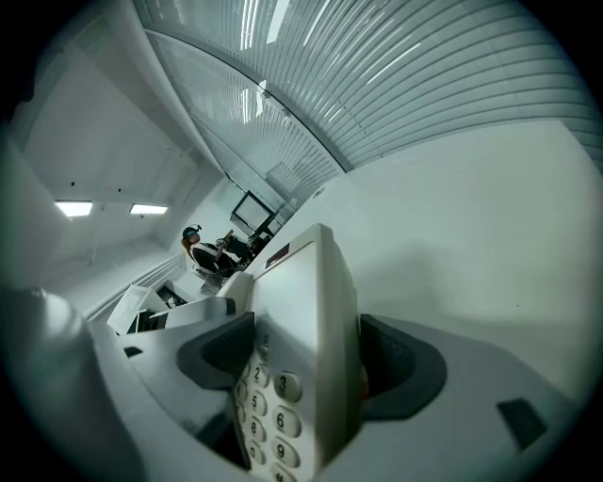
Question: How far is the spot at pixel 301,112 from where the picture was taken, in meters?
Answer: about 0.413 meters

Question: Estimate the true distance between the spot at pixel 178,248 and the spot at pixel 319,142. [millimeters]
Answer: about 5192 millimeters

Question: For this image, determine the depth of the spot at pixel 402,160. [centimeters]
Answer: about 25.1 centimeters

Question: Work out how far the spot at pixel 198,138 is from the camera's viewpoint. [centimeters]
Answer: about 179.5 centimeters

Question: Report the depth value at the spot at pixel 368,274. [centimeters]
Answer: about 15.3 centimeters

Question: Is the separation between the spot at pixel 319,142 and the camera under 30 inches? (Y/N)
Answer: Y

